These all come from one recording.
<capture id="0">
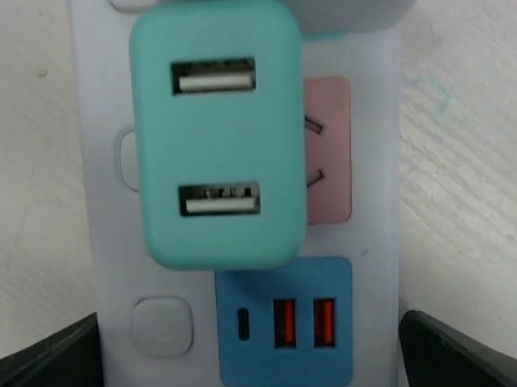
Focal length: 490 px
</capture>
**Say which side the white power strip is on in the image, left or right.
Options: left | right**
left

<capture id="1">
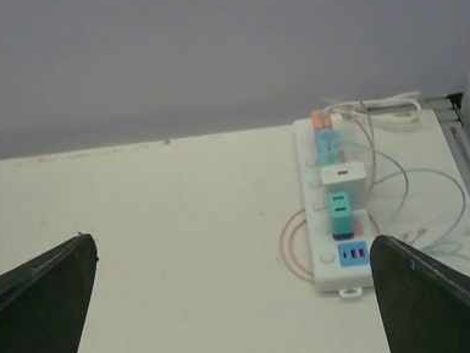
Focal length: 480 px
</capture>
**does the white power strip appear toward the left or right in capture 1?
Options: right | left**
right

